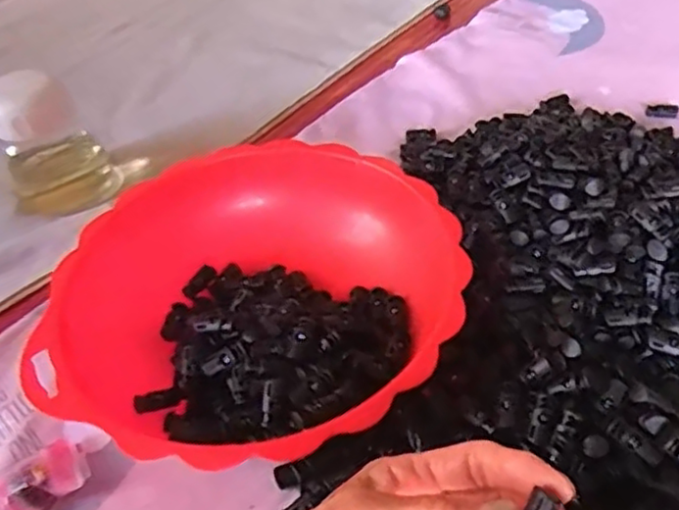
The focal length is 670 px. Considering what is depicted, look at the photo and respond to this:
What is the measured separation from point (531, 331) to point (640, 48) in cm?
41.0

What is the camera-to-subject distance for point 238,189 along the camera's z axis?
475mm

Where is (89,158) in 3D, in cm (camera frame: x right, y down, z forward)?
(-21.3, -8.3, 58.4)

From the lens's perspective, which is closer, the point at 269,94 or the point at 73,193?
the point at 73,193

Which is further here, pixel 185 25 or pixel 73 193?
pixel 185 25

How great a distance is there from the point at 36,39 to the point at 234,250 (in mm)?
448

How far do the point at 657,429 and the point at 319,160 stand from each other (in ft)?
0.897

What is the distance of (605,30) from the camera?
0.690 meters

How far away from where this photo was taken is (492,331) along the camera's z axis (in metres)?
0.405

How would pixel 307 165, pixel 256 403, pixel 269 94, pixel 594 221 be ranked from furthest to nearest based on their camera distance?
1. pixel 269 94
2. pixel 307 165
3. pixel 594 221
4. pixel 256 403

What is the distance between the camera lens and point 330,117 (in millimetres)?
622

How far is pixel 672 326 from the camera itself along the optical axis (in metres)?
0.387

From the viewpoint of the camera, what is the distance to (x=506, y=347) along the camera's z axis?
0.393 m

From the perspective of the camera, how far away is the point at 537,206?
1.482 feet

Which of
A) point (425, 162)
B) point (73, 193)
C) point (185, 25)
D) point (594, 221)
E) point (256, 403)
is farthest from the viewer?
point (185, 25)

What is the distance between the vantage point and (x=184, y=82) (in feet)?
2.244

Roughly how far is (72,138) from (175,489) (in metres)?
0.323

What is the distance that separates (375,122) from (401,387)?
327 mm

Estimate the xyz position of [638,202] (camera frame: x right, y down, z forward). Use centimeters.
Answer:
(19.4, -3.4, 42.0)

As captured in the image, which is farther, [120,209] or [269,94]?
[269,94]

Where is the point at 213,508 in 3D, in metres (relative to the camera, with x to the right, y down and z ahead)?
(-0.069, 0.139, 0.373)

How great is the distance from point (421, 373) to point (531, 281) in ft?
0.372

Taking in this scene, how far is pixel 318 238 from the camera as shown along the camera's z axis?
463 mm
